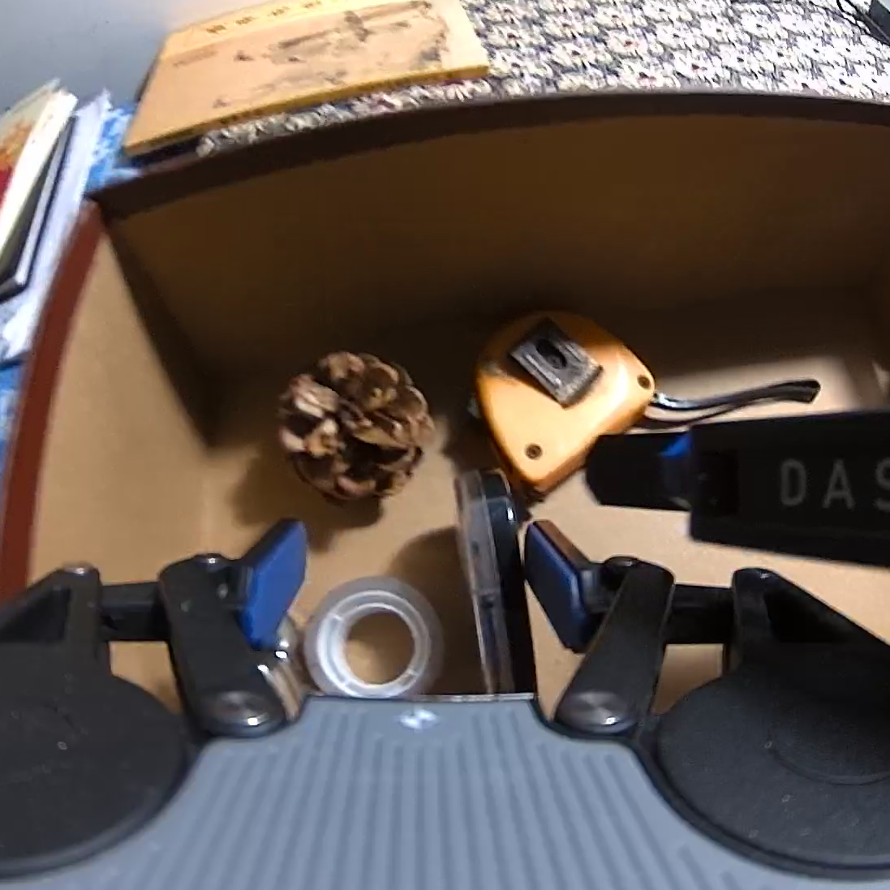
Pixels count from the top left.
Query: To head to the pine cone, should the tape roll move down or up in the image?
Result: up
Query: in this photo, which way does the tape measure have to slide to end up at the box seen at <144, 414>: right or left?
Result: left
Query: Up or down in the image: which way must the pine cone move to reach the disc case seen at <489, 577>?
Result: down
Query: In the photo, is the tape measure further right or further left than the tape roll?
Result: right
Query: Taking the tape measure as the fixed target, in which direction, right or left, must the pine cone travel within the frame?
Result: right
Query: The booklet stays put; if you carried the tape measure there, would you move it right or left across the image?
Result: left
